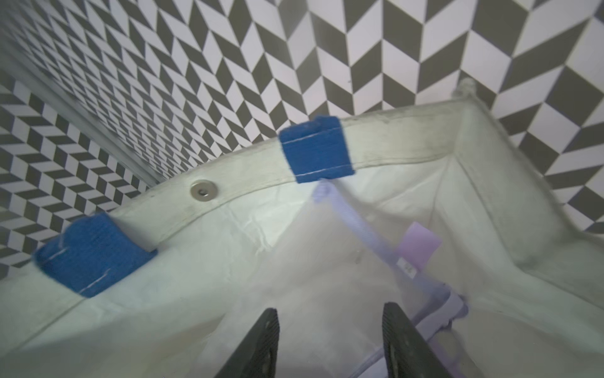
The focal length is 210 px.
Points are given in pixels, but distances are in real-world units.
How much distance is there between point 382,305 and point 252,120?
216 millimetres

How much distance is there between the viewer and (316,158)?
0.418 ft

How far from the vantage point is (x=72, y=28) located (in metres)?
0.25

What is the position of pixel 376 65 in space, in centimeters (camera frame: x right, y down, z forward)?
(4.3, -8.4, 14.6)

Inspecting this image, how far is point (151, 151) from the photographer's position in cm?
44.8

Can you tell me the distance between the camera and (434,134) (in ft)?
0.37

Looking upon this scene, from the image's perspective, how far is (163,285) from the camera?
14.6 cm

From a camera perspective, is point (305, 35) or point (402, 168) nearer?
point (402, 168)

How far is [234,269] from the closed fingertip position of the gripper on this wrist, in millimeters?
106

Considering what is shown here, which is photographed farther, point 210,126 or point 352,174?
point 210,126

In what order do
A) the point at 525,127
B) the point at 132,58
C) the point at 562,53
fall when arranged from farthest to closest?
the point at 132,58
the point at 525,127
the point at 562,53

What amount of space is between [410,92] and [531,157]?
0.10 metres

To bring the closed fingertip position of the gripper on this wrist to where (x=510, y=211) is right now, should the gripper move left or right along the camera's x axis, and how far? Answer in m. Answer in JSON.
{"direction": "right", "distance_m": 0.081}

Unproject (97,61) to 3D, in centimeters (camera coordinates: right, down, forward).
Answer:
(-29.3, -16.8, 28.4)

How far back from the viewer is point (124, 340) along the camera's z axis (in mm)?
142

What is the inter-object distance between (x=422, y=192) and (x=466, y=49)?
3.16 inches

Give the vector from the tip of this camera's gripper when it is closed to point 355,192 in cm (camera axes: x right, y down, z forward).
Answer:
(2.3, -5.3, 4.7)

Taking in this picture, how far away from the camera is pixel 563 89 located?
4.60 inches

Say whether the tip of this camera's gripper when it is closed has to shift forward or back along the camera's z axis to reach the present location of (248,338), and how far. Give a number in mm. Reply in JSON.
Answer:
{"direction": "back", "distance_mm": 20}

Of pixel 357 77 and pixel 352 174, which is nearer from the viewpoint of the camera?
pixel 352 174

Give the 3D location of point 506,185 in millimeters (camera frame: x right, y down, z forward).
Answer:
(83, -5, 92)

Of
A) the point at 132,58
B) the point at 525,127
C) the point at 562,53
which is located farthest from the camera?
the point at 132,58

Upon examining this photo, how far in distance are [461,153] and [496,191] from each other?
25 millimetres

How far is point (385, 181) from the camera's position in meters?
0.14

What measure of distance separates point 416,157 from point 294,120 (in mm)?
131

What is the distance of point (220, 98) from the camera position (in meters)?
0.23
